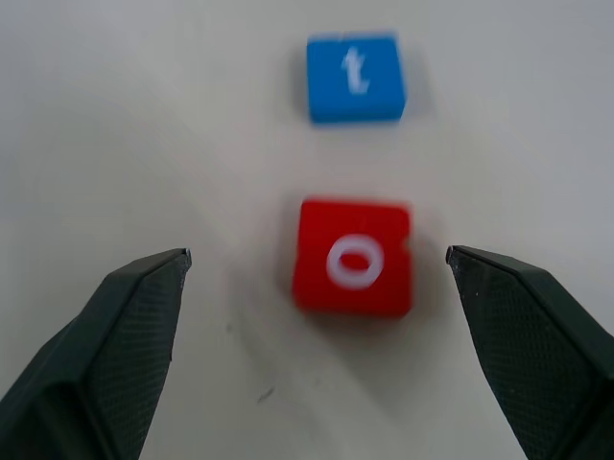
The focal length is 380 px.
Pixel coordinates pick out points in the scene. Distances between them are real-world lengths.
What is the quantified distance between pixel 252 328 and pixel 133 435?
52mm

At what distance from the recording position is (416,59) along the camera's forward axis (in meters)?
0.145

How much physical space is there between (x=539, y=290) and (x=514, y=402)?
23mm

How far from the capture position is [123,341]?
64 mm

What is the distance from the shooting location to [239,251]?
0.410 ft

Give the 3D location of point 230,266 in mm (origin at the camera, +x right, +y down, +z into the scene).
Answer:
(-23, 12, 124)

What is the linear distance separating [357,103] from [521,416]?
10.2 cm

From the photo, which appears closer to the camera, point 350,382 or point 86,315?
point 86,315

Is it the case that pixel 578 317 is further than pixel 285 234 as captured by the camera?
No

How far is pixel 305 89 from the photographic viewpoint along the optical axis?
14.6cm

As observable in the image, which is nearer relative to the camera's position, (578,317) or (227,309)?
(578,317)

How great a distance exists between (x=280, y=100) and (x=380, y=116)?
3.9 cm

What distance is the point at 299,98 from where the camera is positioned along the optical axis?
5.71 inches

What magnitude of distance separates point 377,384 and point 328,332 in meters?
0.020

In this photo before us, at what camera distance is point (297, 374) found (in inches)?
4.40

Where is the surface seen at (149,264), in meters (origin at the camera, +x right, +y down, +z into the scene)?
(-0.033, 0.008, 0.083)

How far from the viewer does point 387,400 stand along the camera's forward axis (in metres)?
0.106

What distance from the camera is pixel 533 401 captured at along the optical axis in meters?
0.067

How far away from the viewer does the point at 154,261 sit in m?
0.087

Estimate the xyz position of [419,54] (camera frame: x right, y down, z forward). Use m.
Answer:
(0.046, -0.068, 0.146)

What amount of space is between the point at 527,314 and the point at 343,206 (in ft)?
0.195
